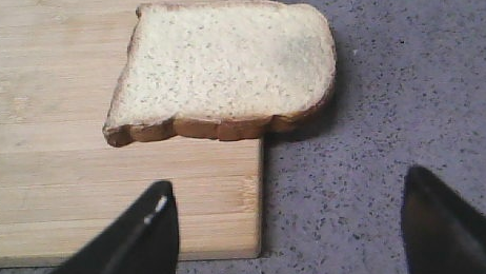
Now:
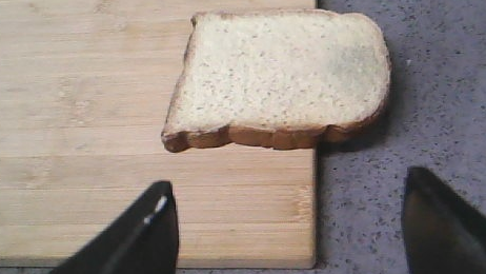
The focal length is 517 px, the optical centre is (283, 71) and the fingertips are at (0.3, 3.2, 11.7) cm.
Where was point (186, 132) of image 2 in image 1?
[129, 125]
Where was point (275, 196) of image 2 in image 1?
[220, 187]
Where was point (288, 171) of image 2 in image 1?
[234, 162]
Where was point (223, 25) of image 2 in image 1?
[169, 17]
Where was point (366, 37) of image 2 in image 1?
[313, 27]
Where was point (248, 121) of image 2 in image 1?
[193, 113]
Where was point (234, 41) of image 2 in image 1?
[179, 33]
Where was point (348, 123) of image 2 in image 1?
[294, 113]
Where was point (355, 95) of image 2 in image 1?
[300, 85]
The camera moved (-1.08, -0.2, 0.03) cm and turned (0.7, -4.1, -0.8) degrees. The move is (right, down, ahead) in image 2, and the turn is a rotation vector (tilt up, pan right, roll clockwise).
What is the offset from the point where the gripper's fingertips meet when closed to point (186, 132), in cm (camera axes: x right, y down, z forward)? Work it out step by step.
Match in image 1: (129, 125)
Lens distortion: small
With the camera's turn undone = (129, 125) rotated by (-0.7, 4.1, 0.8) degrees = (168, 128)
Disparity in x = 168 - 186 = -18 px
Pixels from centre = 168 - 283 = -115 px
Depth = (focal length * move right - pixels from centre * move ahead) / disparity = (517 * (-1.08) - (-115) * 0.03) / (-18) = (-558.36 - (-3.45)) / (-18) = -554.91 / (-18) = 30.8 cm
Right of the camera = (x - centre x) * depth / focal length = (186 - 283) * 30.8 / 517 = -5.8 cm
Down from the camera = (y - centre y) * depth / focal length = (132 - 71) * 30.8 / 517 = 3.6 cm
Offset = (right, down, depth) - fingertips = (-5.8, 3.6, 30.8) - (0.3, 3.2, 11.7) = (-6.1, 0.4, 19.1) cm
If I closed now, would that point be between the fingertips? no
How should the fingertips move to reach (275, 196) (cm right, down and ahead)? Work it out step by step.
Match in image 1: (220, 187)
Lens distortion: small
With the camera's turn undone = (220, 187) rotated by (-0.7, 4.1, 0.8) degrees = (256, 192)
Disparity in x = 256 - 275 = -19 px
Pixels from centre = 256 - 283 = -27 px
Depth = (focal length * move right - pixels from centre * move ahead) / disparity = (517 * (-1.08) - (-27) * 0.03) / (-19) = (-558.36 - (-0.81)) / (-19) = -557.55 / (-19) = 29.3 cm
Right of the camera = (x - centre x) * depth / focal length = (275 - 283) * 29.3 / 517 = -0.5 cm
Down from the camera = (y - centre y) * depth / focal length = (196 - 71) * 29.3 / 517 = 7.1 cm
Offset = (right, down, depth) - fingertips = (-0.5, 7.1, 29.3) - (0.3, 3.2, 11.7) = (-0.8, 3.9, 17.6) cm
If I closed now, would that point be between the fingertips? no
